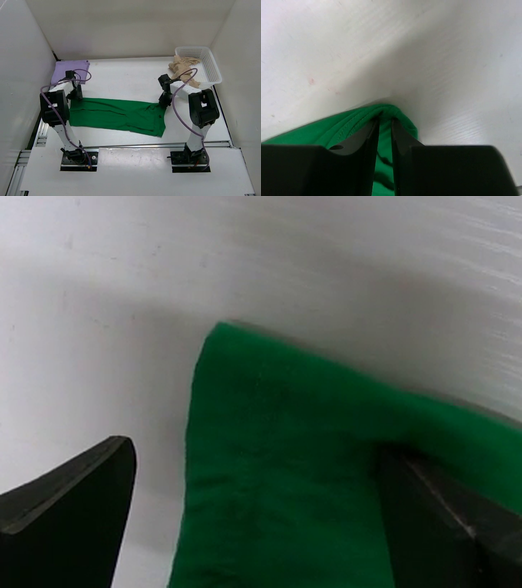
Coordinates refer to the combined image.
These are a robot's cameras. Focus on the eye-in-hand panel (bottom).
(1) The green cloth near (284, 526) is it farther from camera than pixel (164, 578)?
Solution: no
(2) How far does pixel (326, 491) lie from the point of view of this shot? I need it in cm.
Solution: 16 cm
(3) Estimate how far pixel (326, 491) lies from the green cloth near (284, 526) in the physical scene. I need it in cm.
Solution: 2 cm
